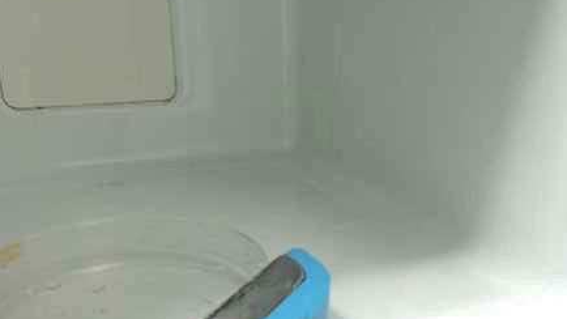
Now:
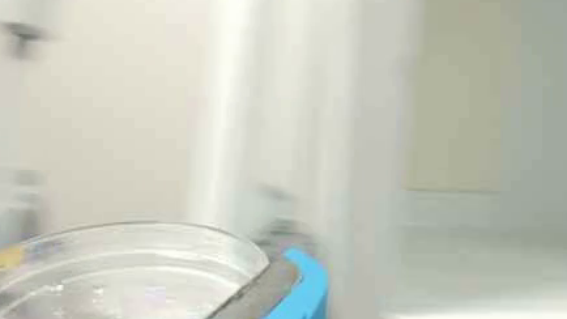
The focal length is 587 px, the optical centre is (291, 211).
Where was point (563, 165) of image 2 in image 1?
[243, 42]
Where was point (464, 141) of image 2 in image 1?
[73, 10]
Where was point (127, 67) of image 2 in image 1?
out of view
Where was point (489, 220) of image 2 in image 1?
[143, 140]
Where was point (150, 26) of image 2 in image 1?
out of view
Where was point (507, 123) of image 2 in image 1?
out of view
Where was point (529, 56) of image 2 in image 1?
out of view
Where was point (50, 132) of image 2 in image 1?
out of view
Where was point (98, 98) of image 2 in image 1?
out of view
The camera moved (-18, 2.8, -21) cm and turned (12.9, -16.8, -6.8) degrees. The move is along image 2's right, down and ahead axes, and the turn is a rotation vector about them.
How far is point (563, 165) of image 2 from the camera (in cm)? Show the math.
Same point in image 1: (243, 42)
Lens distortion: small
Corrected for the turn = (243, 42) rotated by (-12.9, 16.8, 6.8) degrees = (428, 183)
Disparity in x = 428 - 563 = -135 px
Pixels from centre = 428 - 291 = 137 px
Depth = (focal length × move right - pixels from centre × move ahead) / disparity = (587 × (-18) - 137 × (-21)) / (-135) = (-10566 - (-2877)) / (-135) = -7689 / (-135) = 57.0 cm
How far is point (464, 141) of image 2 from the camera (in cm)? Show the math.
Same point in image 1: (73, 10)
Lens distortion: small
Corrected for the turn = (73, 10) rotated by (-12.9, 16.8, 6.8) degrees = (275, 145)
Disparity in x = 275 - 464 = -189 px
Pixels from centre = 275 - 291 = -16 px
Depth = (focal length × move right - pixels from centre × move ahead) / disparity = (587 × (-18) - (-16) × (-21)) / (-189) = (-10566 - 336) / (-189) = -10902 / (-189) = 57.7 cm
